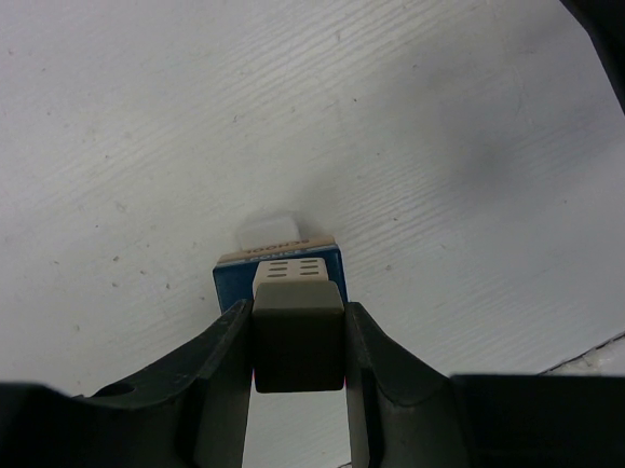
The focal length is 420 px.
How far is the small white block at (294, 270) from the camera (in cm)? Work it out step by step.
Physical size ~ 3.1 cm
Edge pixels: (253, 279), (325, 265)
Apparent size = sqrt((325 - 253)**2 + (279 - 265)**2) = 73 px
Depth = focal length * physical size / apparent size = 420 * 3.1 / 73 = 17.8 cm
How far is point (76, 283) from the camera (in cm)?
23.8
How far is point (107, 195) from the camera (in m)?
0.23
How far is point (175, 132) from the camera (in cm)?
21.9
